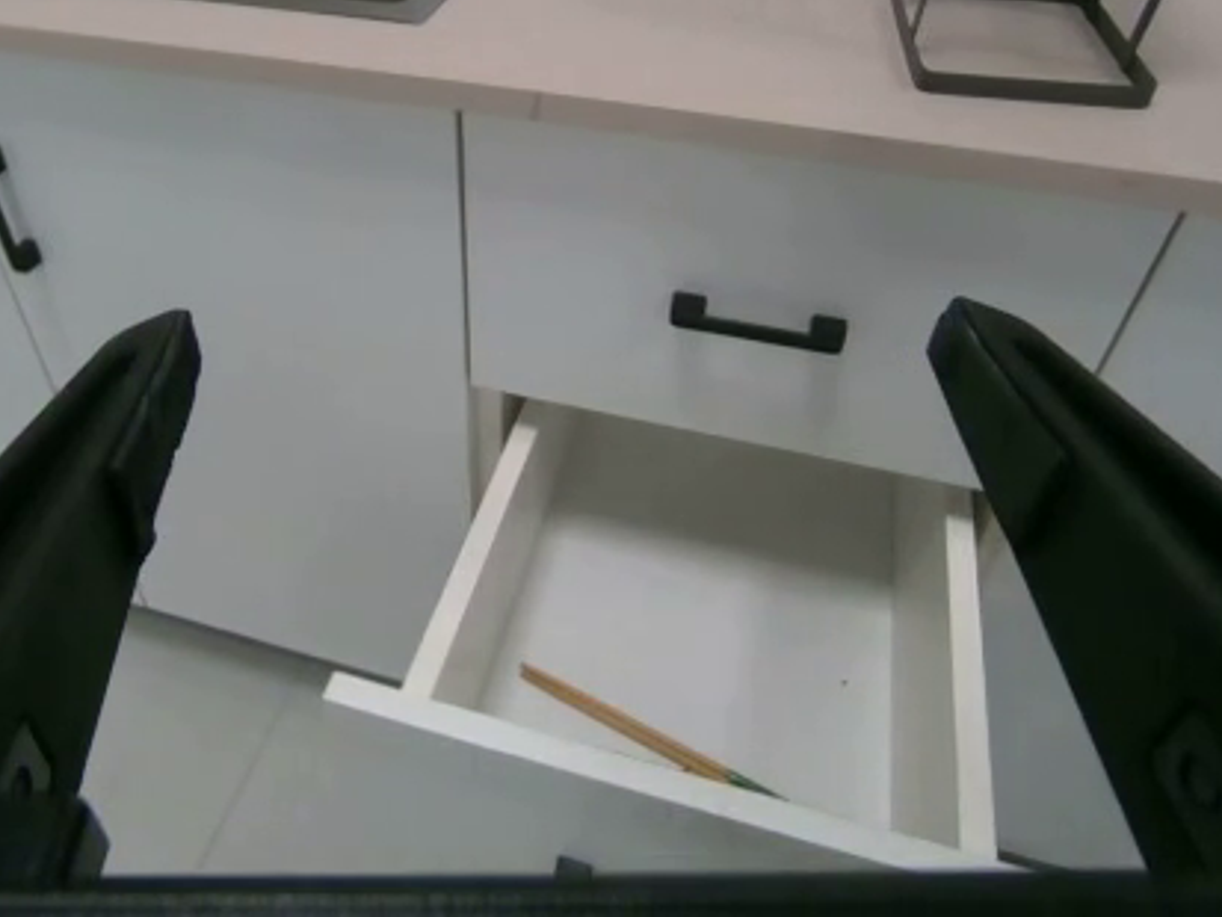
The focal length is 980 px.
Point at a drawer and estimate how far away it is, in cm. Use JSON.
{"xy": [732, 581], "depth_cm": 77.9}
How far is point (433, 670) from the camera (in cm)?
57.6
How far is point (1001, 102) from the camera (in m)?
0.51
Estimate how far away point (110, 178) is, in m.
0.66
